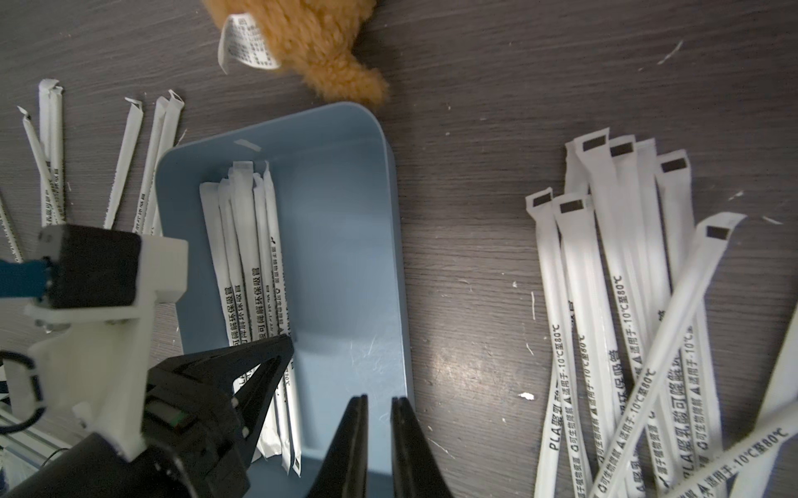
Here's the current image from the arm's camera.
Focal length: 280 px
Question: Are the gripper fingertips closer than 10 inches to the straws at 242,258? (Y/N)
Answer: Y

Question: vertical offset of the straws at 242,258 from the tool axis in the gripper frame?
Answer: 0.8 inches down

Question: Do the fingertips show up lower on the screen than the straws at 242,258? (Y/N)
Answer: Y

